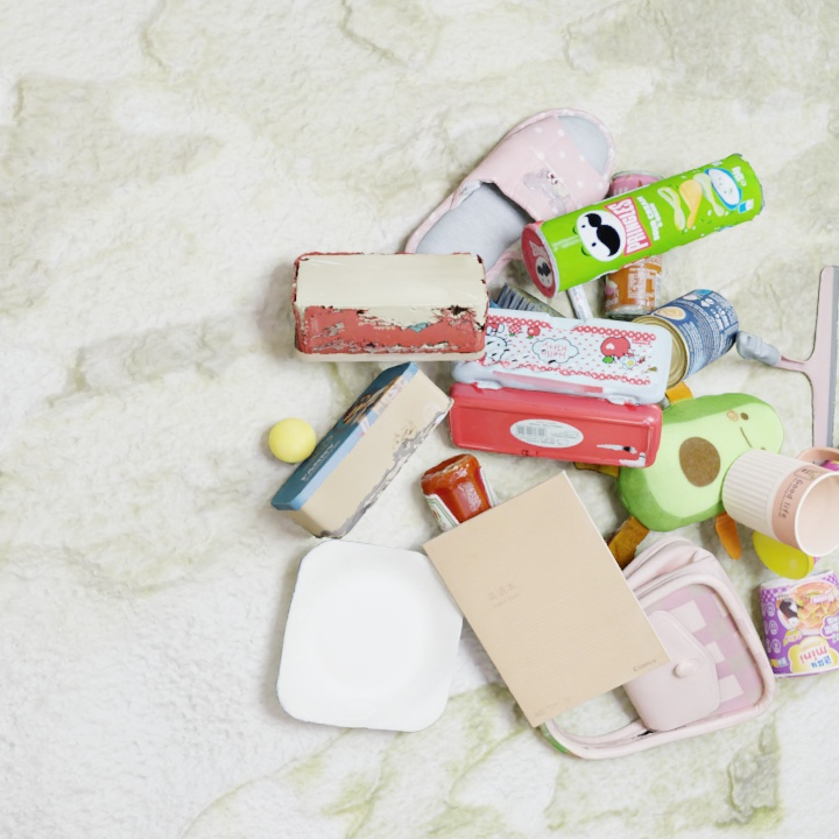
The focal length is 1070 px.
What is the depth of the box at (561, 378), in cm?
100.3
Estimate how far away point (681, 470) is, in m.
1.05
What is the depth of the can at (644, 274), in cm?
109.8
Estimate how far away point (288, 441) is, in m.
0.93
